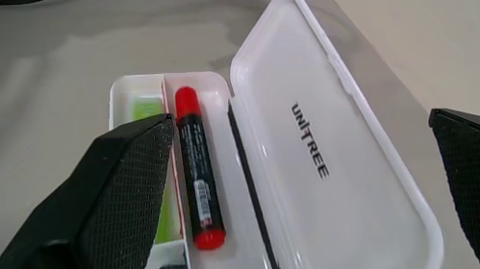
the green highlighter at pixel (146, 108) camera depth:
27.7 cm
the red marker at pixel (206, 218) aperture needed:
1.8 cm
